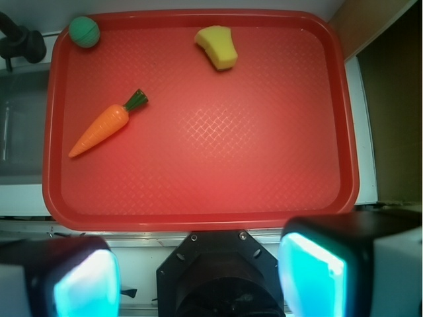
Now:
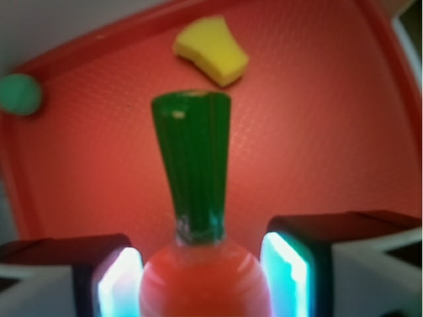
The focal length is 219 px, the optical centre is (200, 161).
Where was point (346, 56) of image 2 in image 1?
[302, 77]
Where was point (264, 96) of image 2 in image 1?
[242, 85]
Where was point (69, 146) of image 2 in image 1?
[104, 77]
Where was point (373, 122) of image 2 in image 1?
[309, 123]
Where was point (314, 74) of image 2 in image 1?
[278, 82]
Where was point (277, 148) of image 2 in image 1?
[241, 120]
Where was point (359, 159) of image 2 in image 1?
[292, 143]
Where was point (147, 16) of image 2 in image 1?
[185, 13]
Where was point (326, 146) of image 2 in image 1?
[273, 128]
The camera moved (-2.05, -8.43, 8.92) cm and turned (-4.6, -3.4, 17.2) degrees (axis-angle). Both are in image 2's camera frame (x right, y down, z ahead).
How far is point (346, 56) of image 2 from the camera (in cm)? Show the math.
Match in image 1: (302, 77)
Lens distortion: too large to triangulate
Depth: about 19.3 cm
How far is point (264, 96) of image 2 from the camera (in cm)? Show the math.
Match in image 1: (242, 85)
Lens distortion: small
Corrected for the turn = (242, 85) rotated by (4.6, 3.4, -17.2) degrees = (229, 52)
Shift in y = 52 - 96 = -44 px
Pixels from centre = 52 - 161 = -109 px
Depth = (focal length * move down - pixels from centre * move ahead) / shift = (219 * (-8.43) - (-109) * 8.92) / (-44) = (-1846.17 - (-972.28)) / (-44) = -873.89 / (-44) = 19.9 cm
